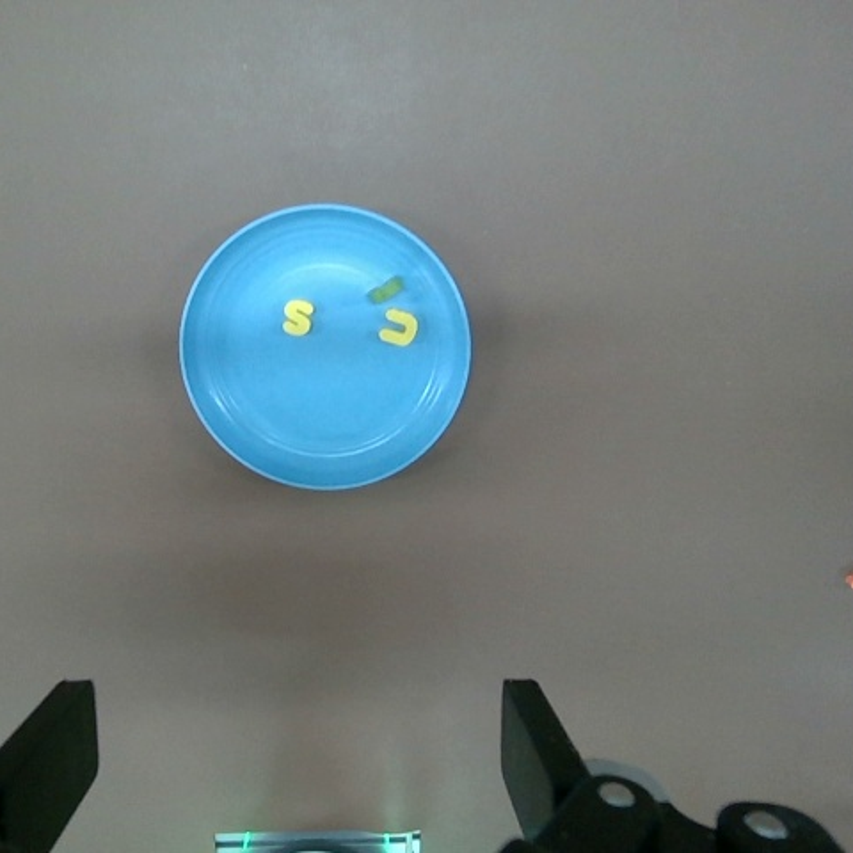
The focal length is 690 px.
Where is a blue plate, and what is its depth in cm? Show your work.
Location: (322, 404)
Opposite edges: (180, 347), (470, 347)
Apparent span = 470 - 180 = 290 px
Actual span ≈ 19.6 cm
Depth = focal length * actual span / apparent span = 690 * 19.6 / 290 = 46.6 cm
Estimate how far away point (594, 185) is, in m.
0.455
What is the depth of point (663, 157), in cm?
44.9
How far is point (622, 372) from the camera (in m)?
0.497
